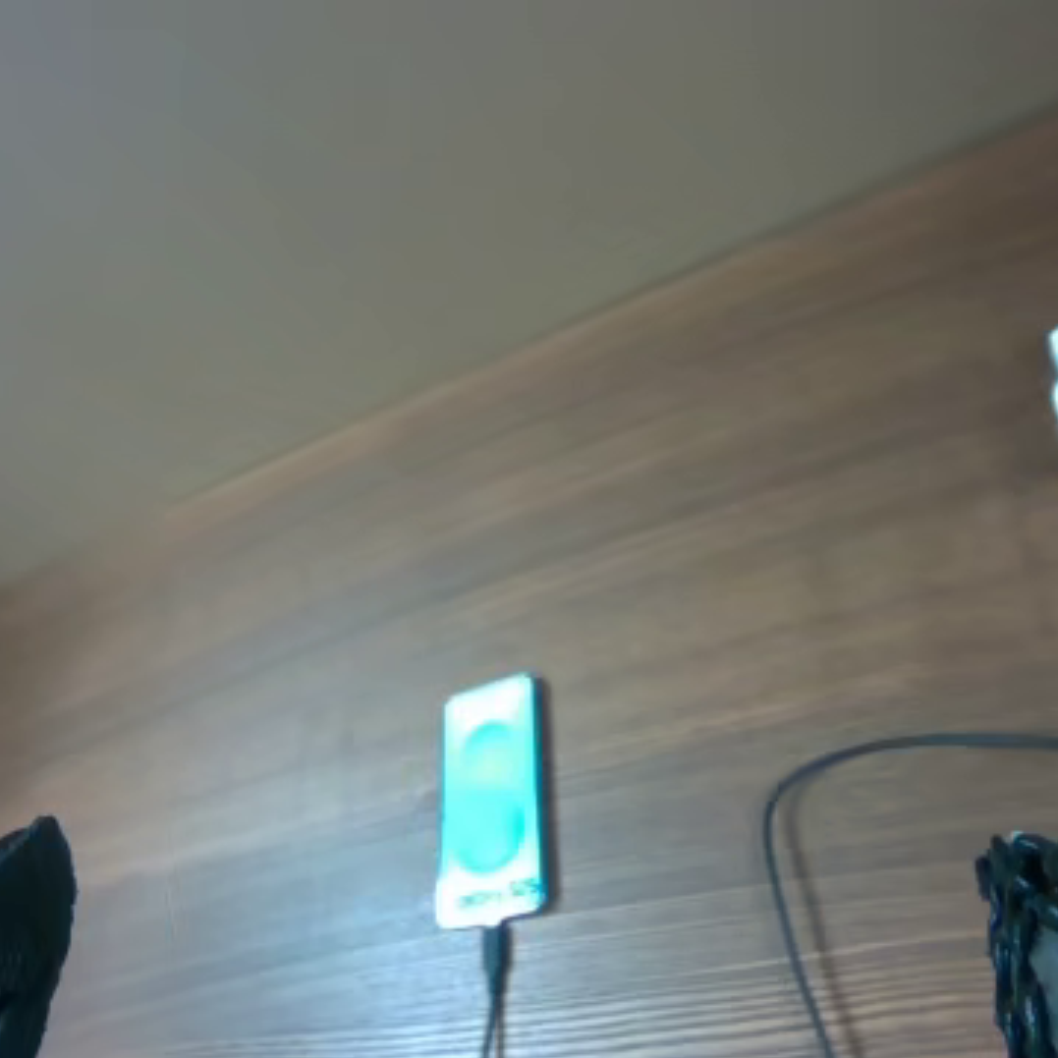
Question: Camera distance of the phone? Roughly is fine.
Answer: 56 centimetres.

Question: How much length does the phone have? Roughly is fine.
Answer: 14 centimetres.

